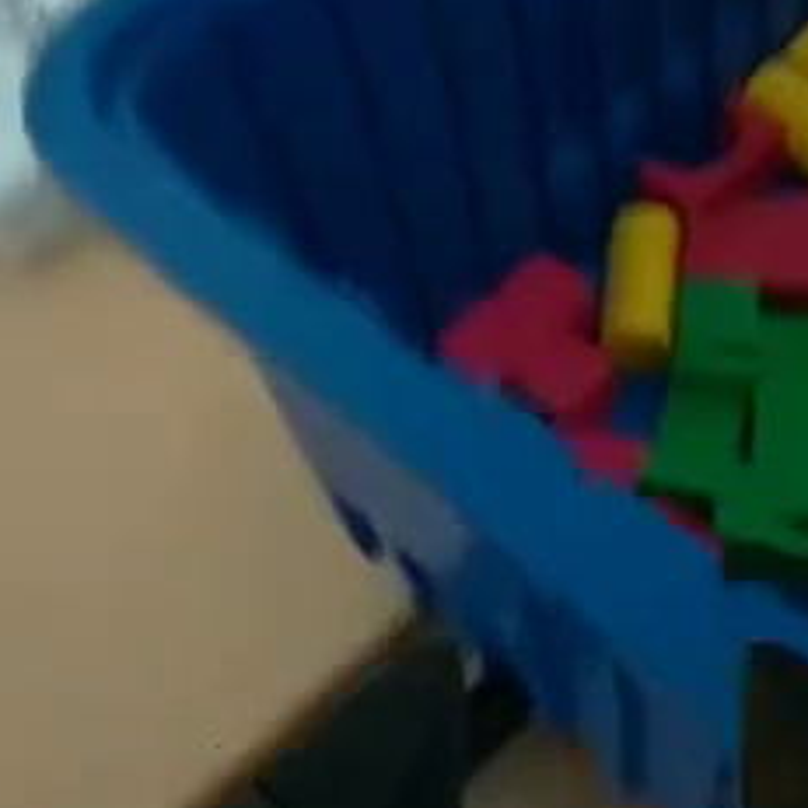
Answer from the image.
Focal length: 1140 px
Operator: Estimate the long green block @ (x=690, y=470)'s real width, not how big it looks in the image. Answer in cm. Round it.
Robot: 3cm, roughly.
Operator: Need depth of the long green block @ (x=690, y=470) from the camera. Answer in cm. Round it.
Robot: 40cm or so.
